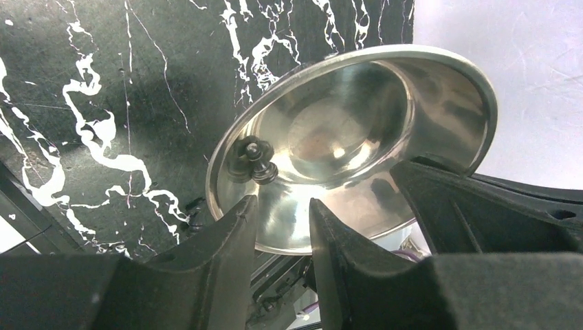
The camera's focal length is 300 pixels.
Please estimate how far the surface at <211, 66> lies from the surface at <63, 20>. Reply in plain English.
Straight line: 0.092 m.
Please estimate how far the surface at <327, 285> lies from the surface at <309, 75>. Reply in plain English.
Straight line: 0.065 m.
Please estimate how far the surface at <134, 220> lies from the surface at <330, 306>. Reply in plain English.
Straight line: 0.201 m.
Guess how far the surface at <211, 66> is from the lens. Reply in plain English.
Somewhere near 0.226 m.
Can you tell if the surface at <351, 140> is closer to the camera than the surface at <134, 220>? (yes/no)
Yes
Estimate the camera's range to the surface at <327, 285>. Reply in plain English.
0.070 m.
Tell me the distance from the viewpoint to the surface at <309, 75>. Reply in plain English.
Roughly 0.098 m.
